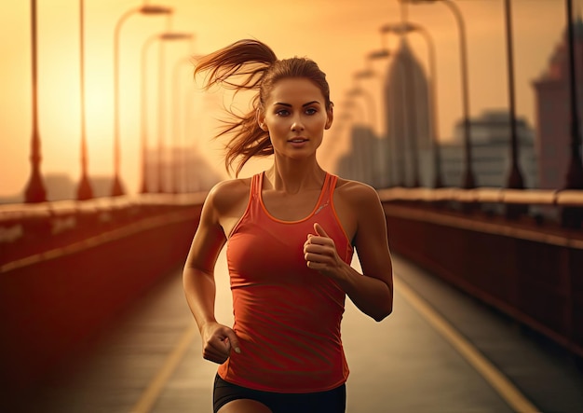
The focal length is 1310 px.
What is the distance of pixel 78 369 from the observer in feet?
39.9

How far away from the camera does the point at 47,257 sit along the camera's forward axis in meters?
12.5

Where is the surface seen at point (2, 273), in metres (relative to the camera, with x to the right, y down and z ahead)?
(-2.26, 0.53, 10.24)

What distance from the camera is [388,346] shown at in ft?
46.3

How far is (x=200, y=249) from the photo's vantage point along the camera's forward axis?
13.6 feet

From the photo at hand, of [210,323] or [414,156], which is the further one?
[414,156]

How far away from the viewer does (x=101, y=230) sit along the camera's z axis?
60.4 feet

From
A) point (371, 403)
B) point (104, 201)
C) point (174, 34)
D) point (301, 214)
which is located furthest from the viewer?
point (174, 34)

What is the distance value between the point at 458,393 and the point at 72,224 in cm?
868

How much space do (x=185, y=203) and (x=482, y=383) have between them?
43496 mm

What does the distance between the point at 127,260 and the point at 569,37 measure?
9.23 metres

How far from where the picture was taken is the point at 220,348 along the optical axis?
12.2ft

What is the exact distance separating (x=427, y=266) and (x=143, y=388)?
17125 millimetres

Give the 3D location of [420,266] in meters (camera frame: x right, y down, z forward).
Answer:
(2.82, 1.31, 28.64)

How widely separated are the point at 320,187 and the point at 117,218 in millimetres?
20983

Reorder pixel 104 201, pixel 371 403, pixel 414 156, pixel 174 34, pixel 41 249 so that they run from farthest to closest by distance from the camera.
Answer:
pixel 414 156
pixel 174 34
pixel 104 201
pixel 41 249
pixel 371 403

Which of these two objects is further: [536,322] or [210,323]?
[536,322]

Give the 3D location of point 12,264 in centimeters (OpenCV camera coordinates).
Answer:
(-229, 47, 1073)

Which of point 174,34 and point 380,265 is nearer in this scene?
point 380,265

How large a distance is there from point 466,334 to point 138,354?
3.89 metres

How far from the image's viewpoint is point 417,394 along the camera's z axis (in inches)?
413

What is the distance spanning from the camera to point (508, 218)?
17.2m

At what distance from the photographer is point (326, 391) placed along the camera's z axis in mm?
3916
